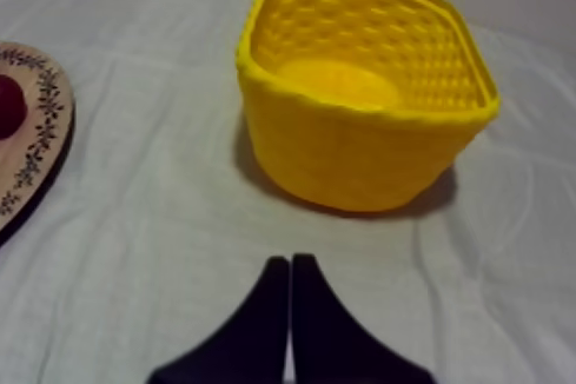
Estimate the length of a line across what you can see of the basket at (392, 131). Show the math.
Real size ~ 16.1 cm
Opposite edges: (238, 47), (473, 135)
Size in pixels = sqrt((473 - 238)**2 + (135 - 47)**2) = 251 px
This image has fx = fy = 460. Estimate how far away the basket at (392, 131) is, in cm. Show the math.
Distance from the camera = focal length * real size / size in pixels = 460 * 16.1 / 251 = 29.5 cm
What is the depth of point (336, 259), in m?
0.314
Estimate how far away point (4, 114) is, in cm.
31.4
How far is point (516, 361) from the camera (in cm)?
27.4
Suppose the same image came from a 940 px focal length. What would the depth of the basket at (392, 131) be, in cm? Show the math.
Distance from the camera = focal length * real size / size in pixels = 940 * 16.1 / 251 = 60.3 cm
